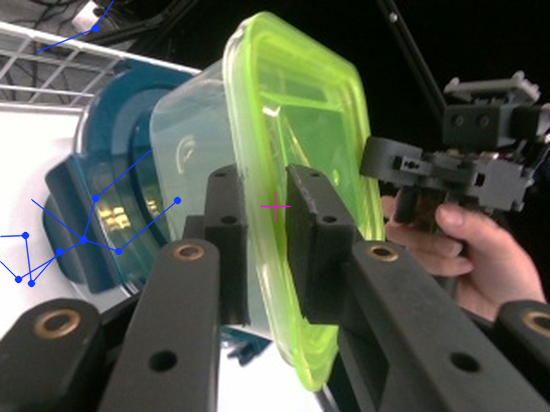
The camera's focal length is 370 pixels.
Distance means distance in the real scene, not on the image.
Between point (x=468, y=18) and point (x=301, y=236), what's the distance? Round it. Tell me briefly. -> Best guess: 1.27 metres.
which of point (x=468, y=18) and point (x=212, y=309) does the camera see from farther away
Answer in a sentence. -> Point (x=468, y=18) is deeper.
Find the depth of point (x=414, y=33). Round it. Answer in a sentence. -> It's roughly 1.17 metres from the lens.
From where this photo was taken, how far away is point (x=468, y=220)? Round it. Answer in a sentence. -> It's 0.25 metres away.
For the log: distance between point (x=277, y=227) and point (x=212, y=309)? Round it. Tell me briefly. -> Looks like 0.05 metres.
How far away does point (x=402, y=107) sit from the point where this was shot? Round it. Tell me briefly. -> Depth: 1.20 metres.
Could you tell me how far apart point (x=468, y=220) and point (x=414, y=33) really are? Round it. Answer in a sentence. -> It comes to 1.11 metres.
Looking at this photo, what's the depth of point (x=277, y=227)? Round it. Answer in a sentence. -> Point (x=277, y=227) sits about 0.11 metres away.
